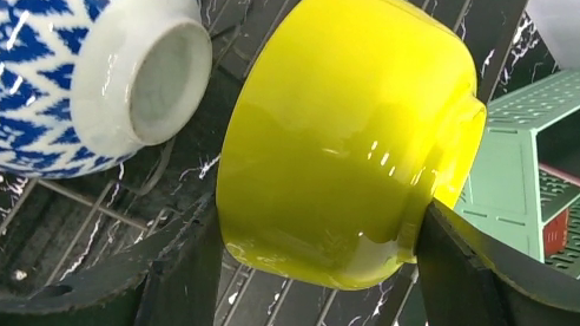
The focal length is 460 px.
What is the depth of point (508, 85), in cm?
48.6
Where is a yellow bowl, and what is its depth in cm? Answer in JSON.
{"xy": [357, 122], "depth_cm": 12.2}
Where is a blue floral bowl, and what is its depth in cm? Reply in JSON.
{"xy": [79, 49], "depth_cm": 13.6}
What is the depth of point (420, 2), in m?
0.39
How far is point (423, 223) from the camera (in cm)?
13.8
